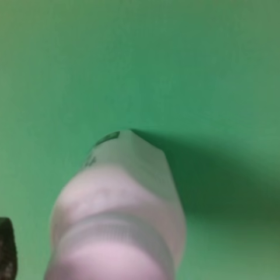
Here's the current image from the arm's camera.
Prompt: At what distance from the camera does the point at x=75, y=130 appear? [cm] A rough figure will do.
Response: Depth: 24 centimeters.

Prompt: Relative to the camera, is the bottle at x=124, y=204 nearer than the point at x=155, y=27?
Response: Yes.

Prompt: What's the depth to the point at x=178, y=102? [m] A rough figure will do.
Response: The point at x=178, y=102 sits about 0.23 meters away.

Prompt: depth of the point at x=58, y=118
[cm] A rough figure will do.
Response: 24 centimeters, roughly.

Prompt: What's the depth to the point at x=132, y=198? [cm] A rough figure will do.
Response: Somewhere near 13 centimeters.

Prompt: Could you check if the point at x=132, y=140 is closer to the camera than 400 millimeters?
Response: Yes.

